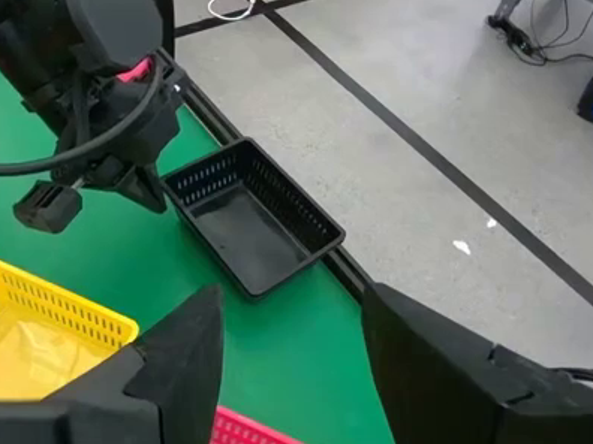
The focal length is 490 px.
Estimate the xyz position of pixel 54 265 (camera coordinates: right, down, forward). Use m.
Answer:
(-0.228, 0.041, 0.435)

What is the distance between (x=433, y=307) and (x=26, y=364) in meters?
1.20

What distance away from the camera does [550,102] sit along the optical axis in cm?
208.4

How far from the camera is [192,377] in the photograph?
70mm

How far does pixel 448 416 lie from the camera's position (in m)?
0.07

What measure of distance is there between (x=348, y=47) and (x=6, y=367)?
1983mm

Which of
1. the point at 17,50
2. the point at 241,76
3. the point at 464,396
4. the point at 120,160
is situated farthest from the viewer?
the point at 241,76

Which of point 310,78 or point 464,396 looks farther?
point 310,78

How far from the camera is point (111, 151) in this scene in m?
0.34

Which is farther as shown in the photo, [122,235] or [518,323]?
[518,323]

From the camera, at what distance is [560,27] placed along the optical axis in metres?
2.46

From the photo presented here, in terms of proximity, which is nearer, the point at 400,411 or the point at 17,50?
the point at 400,411

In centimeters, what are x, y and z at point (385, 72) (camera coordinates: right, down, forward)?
(35.9, -61.5, 202.9)

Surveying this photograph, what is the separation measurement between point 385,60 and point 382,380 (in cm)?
213.6

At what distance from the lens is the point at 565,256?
1.61 metres

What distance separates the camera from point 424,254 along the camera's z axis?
1511 mm

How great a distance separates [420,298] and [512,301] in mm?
279

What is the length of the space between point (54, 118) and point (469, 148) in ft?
5.64

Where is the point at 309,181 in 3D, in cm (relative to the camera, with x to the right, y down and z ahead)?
(3.7, -13.3, 160.3)

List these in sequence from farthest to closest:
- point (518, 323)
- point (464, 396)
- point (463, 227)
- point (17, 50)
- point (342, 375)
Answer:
point (463, 227) → point (518, 323) → point (342, 375) → point (17, 50) → point (464, 396)

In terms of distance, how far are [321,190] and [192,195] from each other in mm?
1110

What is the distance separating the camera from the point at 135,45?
275 millimetres

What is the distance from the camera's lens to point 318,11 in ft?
7.32
